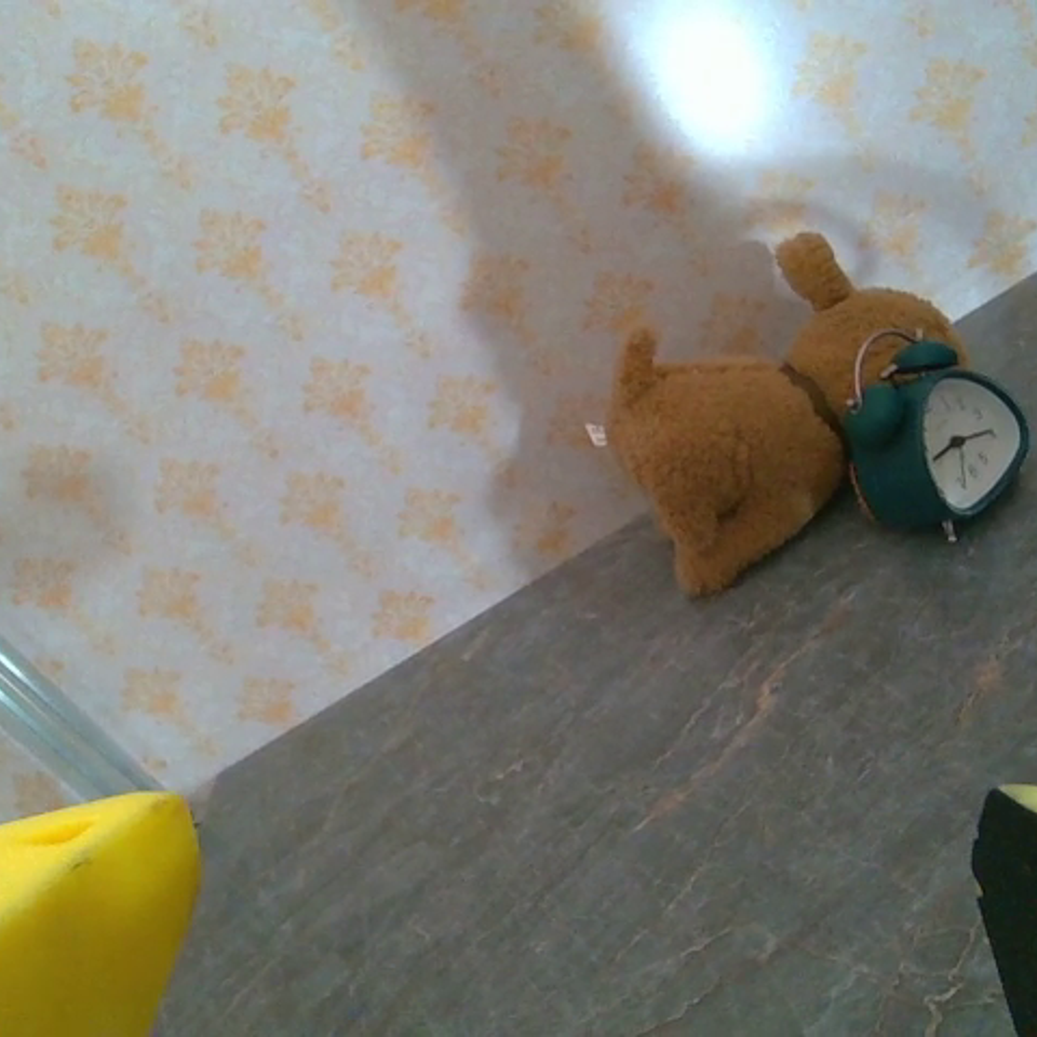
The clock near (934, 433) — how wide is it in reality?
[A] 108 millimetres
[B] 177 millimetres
A

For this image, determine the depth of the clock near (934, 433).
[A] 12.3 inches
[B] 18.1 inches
B

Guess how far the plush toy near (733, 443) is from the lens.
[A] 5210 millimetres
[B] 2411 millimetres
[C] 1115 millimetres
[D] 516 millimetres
D

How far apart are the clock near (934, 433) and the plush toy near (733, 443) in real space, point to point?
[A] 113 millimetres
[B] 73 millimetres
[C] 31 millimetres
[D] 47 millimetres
A

